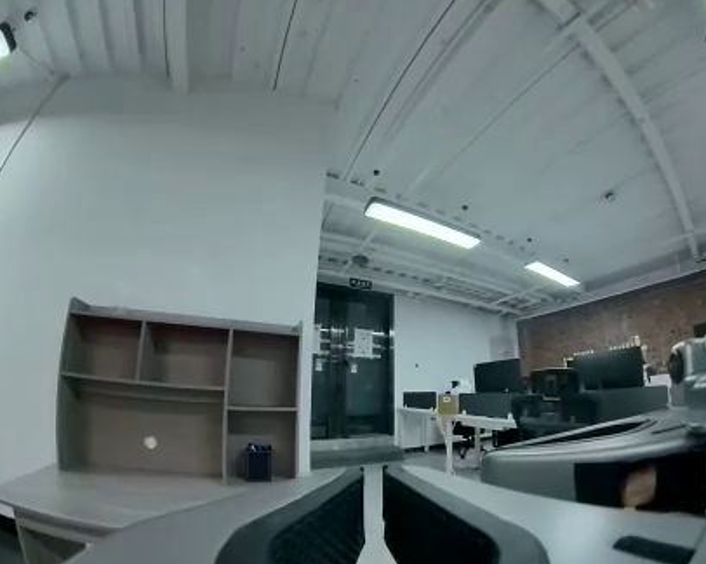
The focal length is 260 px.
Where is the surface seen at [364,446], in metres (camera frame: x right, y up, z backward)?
(0.138, -2.299, -3.207)

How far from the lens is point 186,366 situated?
854mm

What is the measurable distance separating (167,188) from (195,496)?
1.222 meters

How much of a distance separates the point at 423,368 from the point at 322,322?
5.892 ft

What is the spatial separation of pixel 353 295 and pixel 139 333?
345.6 centimetres

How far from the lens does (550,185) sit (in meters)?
2.112

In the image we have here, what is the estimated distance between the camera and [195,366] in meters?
0.865

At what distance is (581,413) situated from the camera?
0.959 m

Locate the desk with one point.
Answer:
(98,500)

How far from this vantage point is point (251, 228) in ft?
3.770

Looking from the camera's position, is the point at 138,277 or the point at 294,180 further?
the point at 294,180

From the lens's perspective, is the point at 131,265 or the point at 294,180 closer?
the point at 131,265

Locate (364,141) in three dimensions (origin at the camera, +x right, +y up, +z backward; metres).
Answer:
(0.077, 1.099, -2.018)

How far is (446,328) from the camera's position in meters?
4.424

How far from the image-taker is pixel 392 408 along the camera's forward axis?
11.760ft

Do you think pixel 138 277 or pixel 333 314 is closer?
pixel 138 277

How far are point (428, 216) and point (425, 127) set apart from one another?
68.5 centimetres

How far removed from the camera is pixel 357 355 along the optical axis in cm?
383.7
